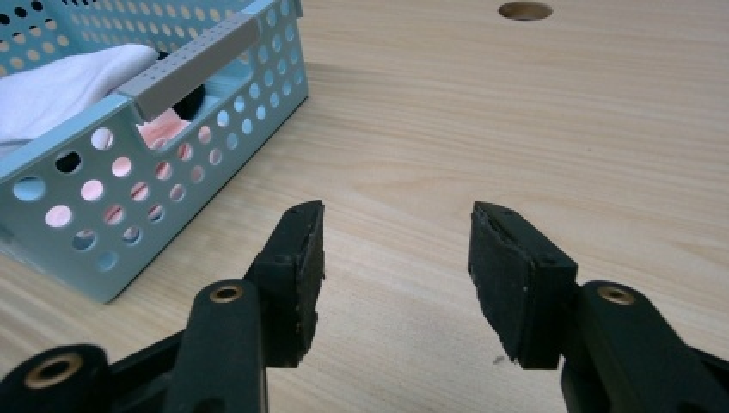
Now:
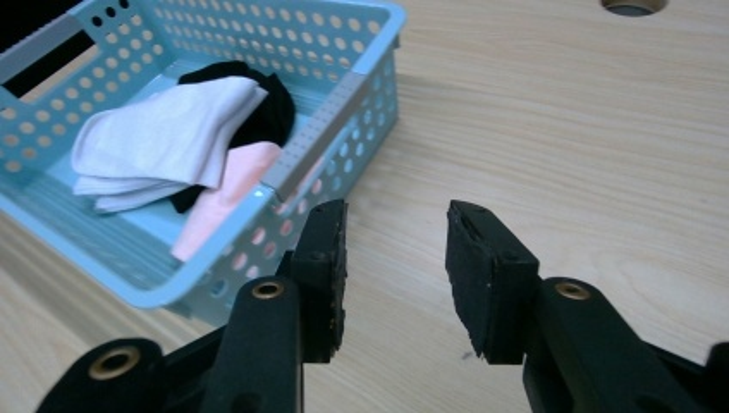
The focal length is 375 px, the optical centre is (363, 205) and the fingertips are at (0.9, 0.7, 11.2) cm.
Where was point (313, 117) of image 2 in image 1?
[191, 42]
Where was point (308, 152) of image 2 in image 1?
[179, 69]
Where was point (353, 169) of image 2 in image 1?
[253, 132]
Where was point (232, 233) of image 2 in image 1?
[70, 134]
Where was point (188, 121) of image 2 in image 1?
[73, 85]
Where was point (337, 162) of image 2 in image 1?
[231, 116]
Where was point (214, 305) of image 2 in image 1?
[55, 240]
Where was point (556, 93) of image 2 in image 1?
[458, 74]
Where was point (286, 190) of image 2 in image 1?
[148, 102]
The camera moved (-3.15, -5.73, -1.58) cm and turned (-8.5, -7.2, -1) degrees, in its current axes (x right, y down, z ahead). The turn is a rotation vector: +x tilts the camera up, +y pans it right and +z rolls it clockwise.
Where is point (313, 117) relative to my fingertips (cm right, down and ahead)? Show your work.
In image 1: (191, 42)
Lens distortion: small
Corrected for the turn = (191, 42) rotated by (8.5, 7.2, 1) degrees = (238, -22)
Parallax in y = -22 - 117 = -139 px
Pixels from centre = -22 - 205 = -227 px
Depth = (focal length × move down - pixels from centre × move ahead) / parallax = (375 × (-5.73) - (-227) × (-1.58)) / (-139) = (-2148.75 - 358.66) / (-139) = -2507.41 / (-139) = 18.0 cm
Right of the camera = (x - centre x) × depth / focal length = (313 - 363) × 18.0 / 375 = -2.4 cm
Down from the camera = (y - centre y) × depth / focal length = (117 - 205) × 18.0 / 375 = -4.2 cm
From the fingertips = (right, down, depth) - fingertips = (-2.4, -4.2, 18.0) - (0.9, 0.7, 11.2) = (-3.3, -4.9, 6.8) cm
Between the fingers? no
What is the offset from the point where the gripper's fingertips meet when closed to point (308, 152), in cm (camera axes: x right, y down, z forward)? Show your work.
In image 1: (179, 69)
Lens distortion: small
Corrected for the turn = (179, 69) rotated by (8.5, 7.2, 1) degrees = (227, 8)
Parallax in y = 8 - 152 = -144 px
Pixels from centre = 8 - 205 = -197 px
Depth = (focal length × move down - pixels from centre × move ahead) / parallax = (375 × (-5.73) - (-197) × (-1.58)) / (-144) = (-2148.75 - 311.26) / (-144) = -2460.01 / (-144) = 17.1 cm
Right of the camera = (x - centre x) × depth / focal length = (308 - 363) × 17.1 / 375 = -2.5 cm
Down from the camera = (y - centre y) × depth / focal length = (152 - 205) × 17.1 / 375 = -2.4 cm
From the fingertips = (right, down, depth) - fingertips = (-2.5, -2.4, 17.1) - (0.9, 0.7, 11.2) = (-3.4, -3.1, 5.9) cm
Between the fingers? no
